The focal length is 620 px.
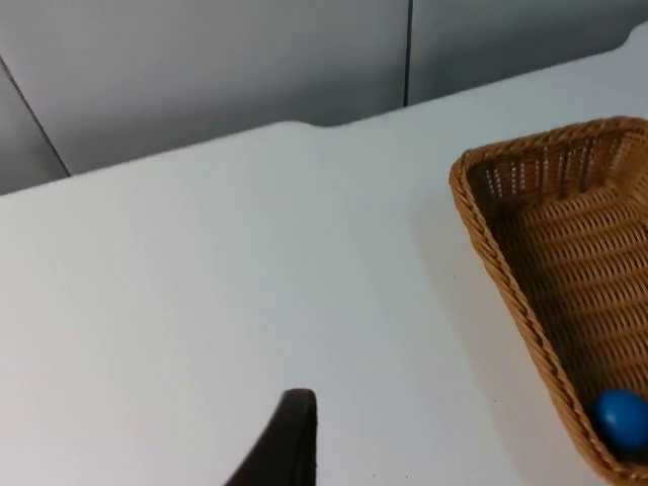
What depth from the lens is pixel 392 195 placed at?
58.9 centimetres

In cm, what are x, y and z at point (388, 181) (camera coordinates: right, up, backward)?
(5.8, 7.0, -59.9)

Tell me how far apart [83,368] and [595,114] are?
1.755 feet

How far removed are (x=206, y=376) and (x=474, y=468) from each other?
0.215 m

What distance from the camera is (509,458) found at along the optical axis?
1.457ft

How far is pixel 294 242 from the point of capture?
566 mm

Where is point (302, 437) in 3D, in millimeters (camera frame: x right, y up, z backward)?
(-4, -27, -92)

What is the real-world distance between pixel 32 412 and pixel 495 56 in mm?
597

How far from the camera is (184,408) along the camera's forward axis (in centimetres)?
48.3

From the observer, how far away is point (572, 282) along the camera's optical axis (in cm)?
51.5

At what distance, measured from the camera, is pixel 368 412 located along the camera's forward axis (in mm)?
470

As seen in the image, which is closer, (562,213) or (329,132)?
(562,213)

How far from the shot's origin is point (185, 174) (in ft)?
2.048

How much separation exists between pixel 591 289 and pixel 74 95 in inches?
20.20

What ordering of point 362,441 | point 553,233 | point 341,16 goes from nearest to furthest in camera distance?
point 362,441
point 553,233
point 341,16

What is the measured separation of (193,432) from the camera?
47.1 cm

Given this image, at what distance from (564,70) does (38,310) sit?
0.573m

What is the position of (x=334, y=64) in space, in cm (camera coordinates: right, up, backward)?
(0.7, 20.4, -66.8)

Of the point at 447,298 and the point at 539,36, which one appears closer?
the point at 447,298

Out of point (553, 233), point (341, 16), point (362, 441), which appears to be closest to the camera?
point (362, 441)

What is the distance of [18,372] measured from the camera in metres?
0.511

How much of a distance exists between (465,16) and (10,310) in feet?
1.745

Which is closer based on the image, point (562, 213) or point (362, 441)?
point (362, 441)
